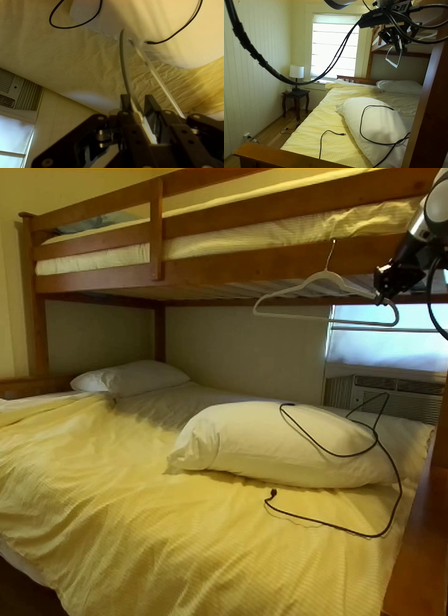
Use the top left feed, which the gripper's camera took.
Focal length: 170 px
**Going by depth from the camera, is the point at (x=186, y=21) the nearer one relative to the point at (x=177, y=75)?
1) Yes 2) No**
1) Yes

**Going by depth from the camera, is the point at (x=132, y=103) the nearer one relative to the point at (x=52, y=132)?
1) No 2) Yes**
2) Yes

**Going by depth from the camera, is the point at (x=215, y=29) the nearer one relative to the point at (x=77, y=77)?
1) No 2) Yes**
2) Yes

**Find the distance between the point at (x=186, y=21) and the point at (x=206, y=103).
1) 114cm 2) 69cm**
1) 114cm

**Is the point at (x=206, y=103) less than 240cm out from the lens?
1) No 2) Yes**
2) Yes

